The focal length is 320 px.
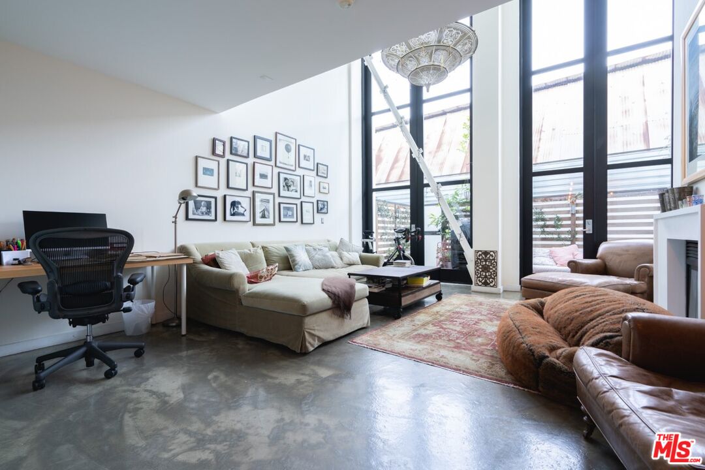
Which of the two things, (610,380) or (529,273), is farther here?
(529,273)

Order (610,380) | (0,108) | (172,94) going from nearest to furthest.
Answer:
(610,380)
(0,108)
(172,94)

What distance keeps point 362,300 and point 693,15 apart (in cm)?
364

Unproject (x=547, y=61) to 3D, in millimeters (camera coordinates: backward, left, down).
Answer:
(-5047, -3116, -2772)

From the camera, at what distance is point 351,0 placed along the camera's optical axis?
82.2 inches

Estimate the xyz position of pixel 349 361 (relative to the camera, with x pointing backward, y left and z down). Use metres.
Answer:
(-2.36, 0.02, 0.95)

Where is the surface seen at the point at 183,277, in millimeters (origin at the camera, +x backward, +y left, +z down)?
(-3066, 1640, 409)

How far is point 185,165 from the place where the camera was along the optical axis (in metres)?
3.79

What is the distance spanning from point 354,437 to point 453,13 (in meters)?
2.75

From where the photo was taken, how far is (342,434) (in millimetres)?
1510

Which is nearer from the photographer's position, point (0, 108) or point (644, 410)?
point (644, 410)

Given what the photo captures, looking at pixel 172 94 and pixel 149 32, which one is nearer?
pixel 149 32

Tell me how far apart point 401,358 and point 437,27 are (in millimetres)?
2554

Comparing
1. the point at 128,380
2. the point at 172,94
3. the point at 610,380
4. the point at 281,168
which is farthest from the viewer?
the point at 281,168

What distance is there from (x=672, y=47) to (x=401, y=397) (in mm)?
5633

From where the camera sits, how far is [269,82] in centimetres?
330

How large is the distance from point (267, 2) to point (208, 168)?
2.37 metres

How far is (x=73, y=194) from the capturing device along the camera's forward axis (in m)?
2.93

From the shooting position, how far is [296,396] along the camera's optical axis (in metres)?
1.86

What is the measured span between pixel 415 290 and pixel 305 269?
5.07 ft

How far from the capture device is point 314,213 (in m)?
5.63

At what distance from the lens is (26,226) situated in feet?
8.23

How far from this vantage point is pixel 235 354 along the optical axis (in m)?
2.53
